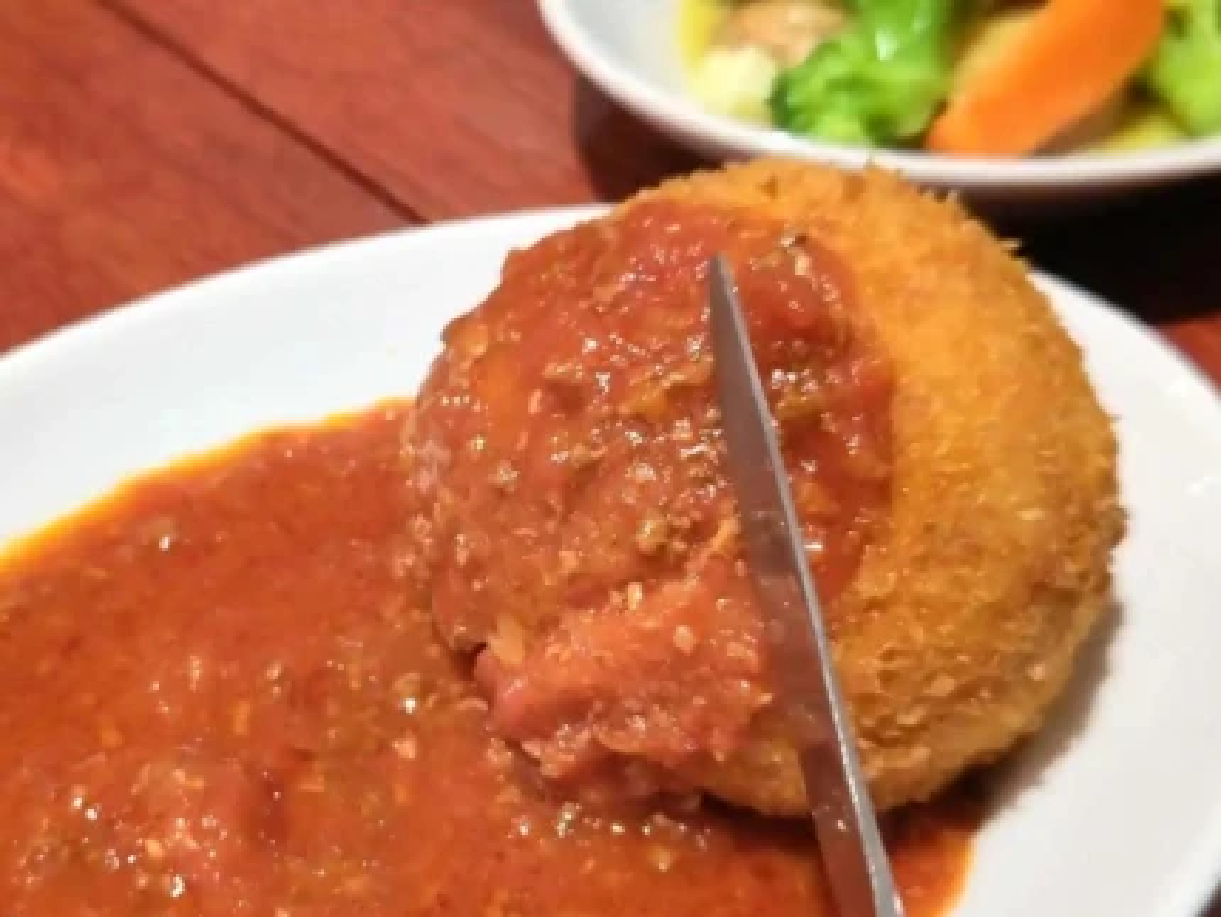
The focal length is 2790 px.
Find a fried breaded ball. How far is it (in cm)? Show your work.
Position in the image: (867, 455)
Endpoints: (424, 506), (1111, 467)
Size in the image = √((1111 − 424)² + (506 − 467)²) = 688 px
Actual size ≈ 8.8 cm
Depth = focal length × actual size / size in the image = 2790 × 8.8 / 688 = 35.7 cm
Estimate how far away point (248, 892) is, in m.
0.359
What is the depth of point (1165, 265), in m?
0.448
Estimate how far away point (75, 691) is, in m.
0.395
